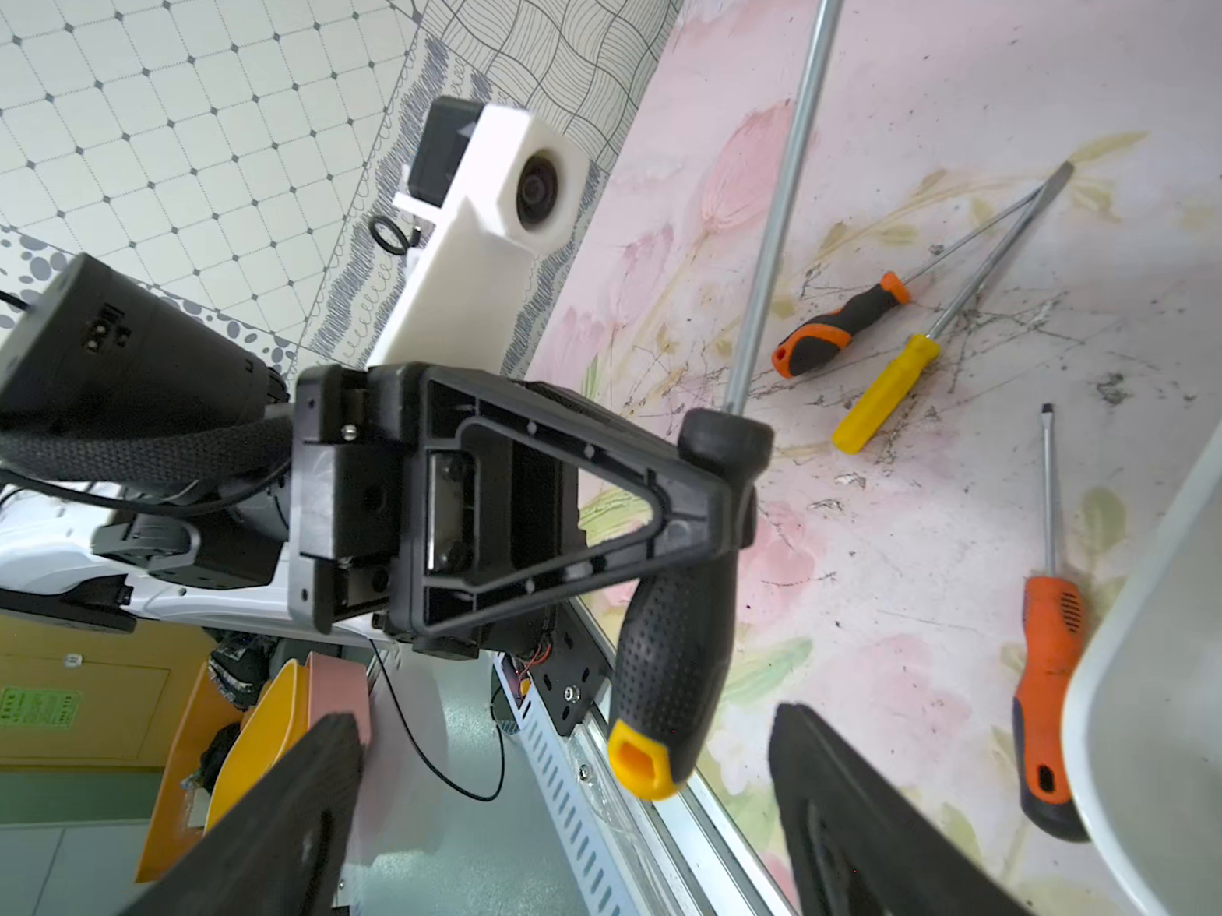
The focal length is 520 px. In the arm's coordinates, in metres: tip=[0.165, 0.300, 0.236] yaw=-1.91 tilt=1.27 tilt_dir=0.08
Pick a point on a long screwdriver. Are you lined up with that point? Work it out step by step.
Long screwdriver: at (677, 629)
Spot straight below the gripper: (1016, 788)
Offset right in the image ≈ 0.006 m, ignoring height (the point only appears left of the landing spot because of the viewpoint)
Offset up in the image ≈ 0.021 m
Image right, in the arm's axes = (cos(yaw), sin(yaw)) = (cos(-1.91), sin(-1.91)) = (-0.333, -0.943)
Image up, in the arm's axes = (-sin(yaw), cos(yaw)) = (0.943, -0.333)
Move = offset right × image right + offset up × image up = 0.006 × (-0.333, -0.943) + 0.021 × (0.943, -0.333) = (0.018, -0.013) m
New position = tip + move = (0.165, 0.300) + (0.018, -0.013) = (0.183, 0.287) m
Distance to move = √(0.018² + (-0.013)²) = 0.022 m
Lined up (within 0.02 m)? 0.022 ≥ 0.02, so no
